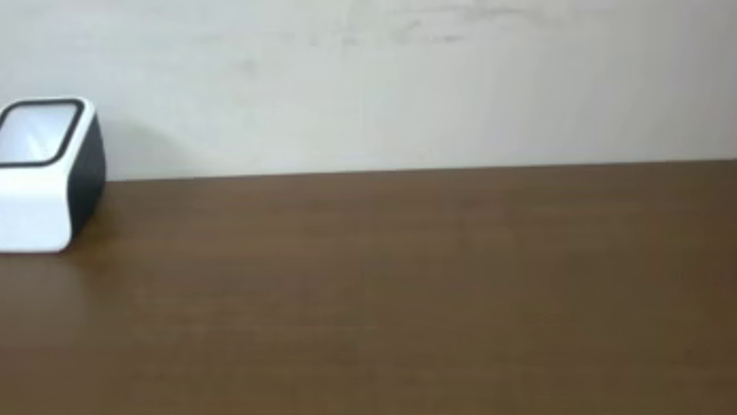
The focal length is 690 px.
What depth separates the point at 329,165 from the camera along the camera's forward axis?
63.5 cm

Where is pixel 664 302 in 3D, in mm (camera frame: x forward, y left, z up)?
(445, -176, -59)

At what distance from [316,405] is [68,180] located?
10.61 inches

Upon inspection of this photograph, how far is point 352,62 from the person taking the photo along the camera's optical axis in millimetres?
594

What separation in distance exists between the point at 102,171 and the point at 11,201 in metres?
0.10

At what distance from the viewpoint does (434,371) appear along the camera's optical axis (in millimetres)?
380

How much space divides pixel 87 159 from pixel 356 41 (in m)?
0.24

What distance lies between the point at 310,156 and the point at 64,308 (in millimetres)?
273

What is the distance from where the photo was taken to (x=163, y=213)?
0.56 metres

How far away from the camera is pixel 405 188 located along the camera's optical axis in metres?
0.60

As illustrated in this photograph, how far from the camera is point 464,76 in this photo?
0.60 m

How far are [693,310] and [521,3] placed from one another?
0.27m

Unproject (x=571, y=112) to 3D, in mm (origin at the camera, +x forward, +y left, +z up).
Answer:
(621, -168, 79)

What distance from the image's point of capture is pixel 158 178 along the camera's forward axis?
633 mm

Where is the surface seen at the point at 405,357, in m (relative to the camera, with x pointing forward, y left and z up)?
(0.393, -0.020, -0.085)

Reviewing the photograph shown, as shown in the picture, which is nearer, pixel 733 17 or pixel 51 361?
pixel 51 361

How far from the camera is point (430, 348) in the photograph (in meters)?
0.40

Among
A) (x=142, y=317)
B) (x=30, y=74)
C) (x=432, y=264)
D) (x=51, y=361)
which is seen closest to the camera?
(x=51, y=361)

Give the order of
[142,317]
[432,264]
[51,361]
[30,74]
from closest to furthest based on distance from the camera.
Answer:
1. [51,361]
2. [142,317]
3. [432,264]
4. [30,74]

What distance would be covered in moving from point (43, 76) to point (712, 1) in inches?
21.78

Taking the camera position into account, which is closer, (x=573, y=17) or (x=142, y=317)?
(x=142, y=317)

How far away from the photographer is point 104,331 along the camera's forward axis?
1.351 ft

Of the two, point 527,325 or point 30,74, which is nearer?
point 527,325
